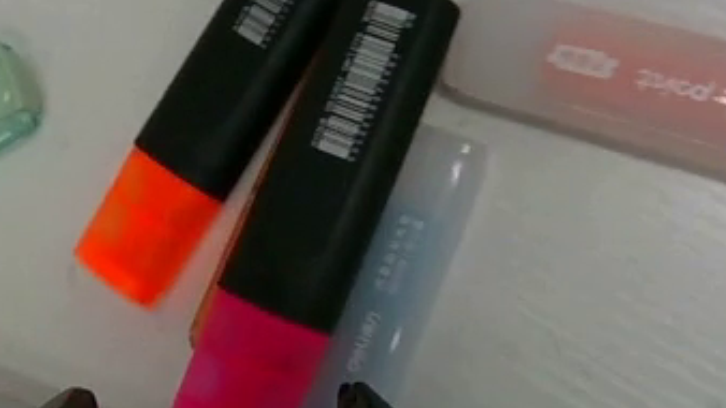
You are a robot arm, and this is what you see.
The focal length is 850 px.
To group a napkin with the orange highlighter at (230, 74), which side of the photo, left or right, should it be placed on?
left

Counting pixel columns from the left edge, does the orange highlighter at (230, 74) come before the middle column?
yes

A scan reads the image's pixels row by row starting from the top. Which does it reach first, the orange highlighter at (230, 74) or the black pink highlighter at (310, 205)?
the orange highlighter

